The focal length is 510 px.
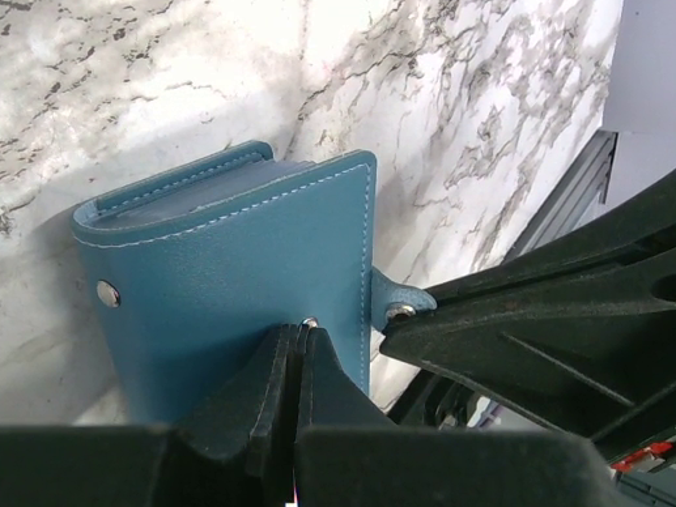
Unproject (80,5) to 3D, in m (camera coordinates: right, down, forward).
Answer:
(-0.054, -0.052, 0.107)

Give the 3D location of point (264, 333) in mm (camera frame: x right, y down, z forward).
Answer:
(-20, 22, 139)

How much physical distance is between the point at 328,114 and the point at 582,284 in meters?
0.100

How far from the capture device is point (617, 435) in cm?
16.6

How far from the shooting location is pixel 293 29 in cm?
15.8

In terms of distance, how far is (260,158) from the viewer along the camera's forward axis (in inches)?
5.97

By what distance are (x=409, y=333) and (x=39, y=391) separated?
0.336 feet

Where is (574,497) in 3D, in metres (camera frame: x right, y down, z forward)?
(0.014, 0.015, 0.030)

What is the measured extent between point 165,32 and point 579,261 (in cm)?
13.1

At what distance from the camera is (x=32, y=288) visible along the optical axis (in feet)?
0.374

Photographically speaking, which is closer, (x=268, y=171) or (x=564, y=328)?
(x=268, y=171)

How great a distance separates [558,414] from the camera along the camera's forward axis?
0.174m

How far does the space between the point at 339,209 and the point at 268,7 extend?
0.062 m

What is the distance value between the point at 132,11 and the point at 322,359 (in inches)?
3.54

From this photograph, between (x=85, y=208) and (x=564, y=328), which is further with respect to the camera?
(x=564, y=328)

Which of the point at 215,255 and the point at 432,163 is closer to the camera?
the point at 215,255

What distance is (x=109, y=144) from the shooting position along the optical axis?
120 mm

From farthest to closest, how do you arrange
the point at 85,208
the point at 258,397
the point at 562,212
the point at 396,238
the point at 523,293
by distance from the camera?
the point at 562,212 → the point at 396,238 → the point at 523,293 → the point at 85,208 → the point at 258,397

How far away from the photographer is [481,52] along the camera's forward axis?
0.268 m

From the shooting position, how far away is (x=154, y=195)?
0.127 metres

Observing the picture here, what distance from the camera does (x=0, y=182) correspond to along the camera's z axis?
103 mm

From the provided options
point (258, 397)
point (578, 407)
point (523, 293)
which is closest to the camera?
point (258, 397)

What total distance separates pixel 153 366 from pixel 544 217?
0.414m
